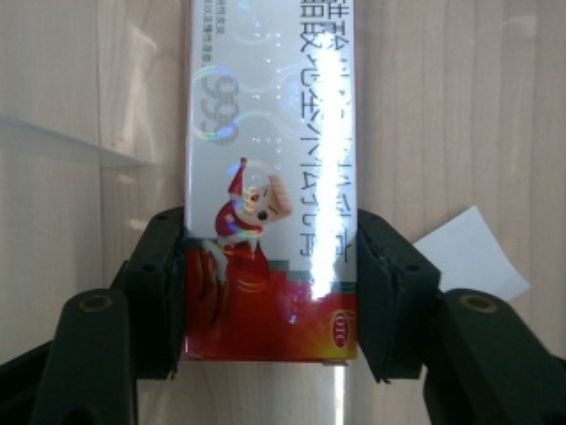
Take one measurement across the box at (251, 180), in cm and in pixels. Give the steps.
True size ~ 3.9 cm
Endpoints: (186, 180), (354, 180)
Size in pixels = 354 - 186 = 168 px
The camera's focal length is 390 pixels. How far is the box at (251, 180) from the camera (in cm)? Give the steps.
Distance = focal length * true size / size in pixels = 390 * 3.9 / 168 = 9.1 cm
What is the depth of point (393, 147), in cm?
12.9
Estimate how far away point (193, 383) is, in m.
0.137
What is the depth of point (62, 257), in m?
0.137
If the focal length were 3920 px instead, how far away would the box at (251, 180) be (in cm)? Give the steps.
Distance = focal length * true size / size in pixels = 3920 * 3.9 / 168 = 91.0 cm
